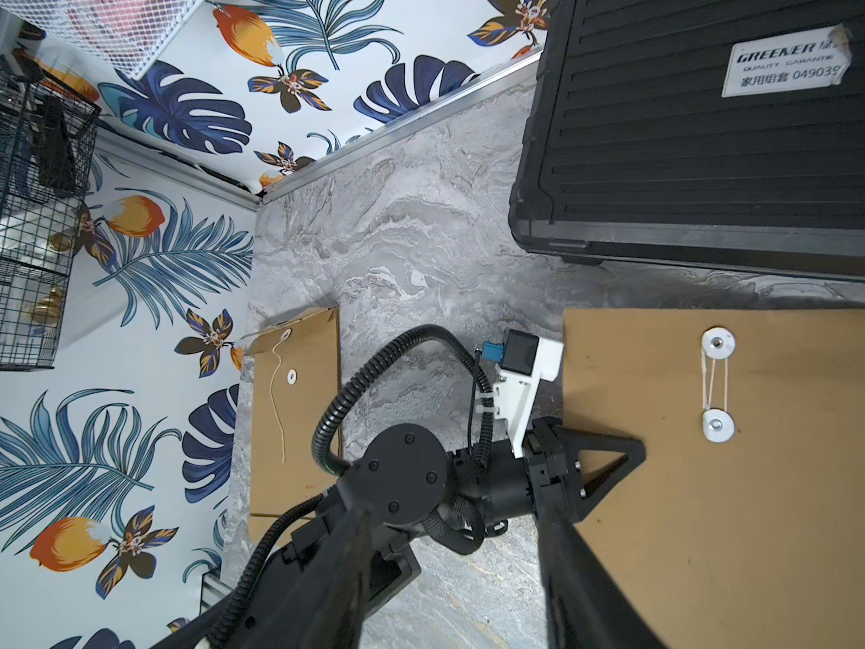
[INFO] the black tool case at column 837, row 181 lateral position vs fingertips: Right: 24.7 centimetres.
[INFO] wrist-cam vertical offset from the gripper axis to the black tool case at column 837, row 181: Up: 5.6 centimetres.
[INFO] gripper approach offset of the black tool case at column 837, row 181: 18.7 centimetres.
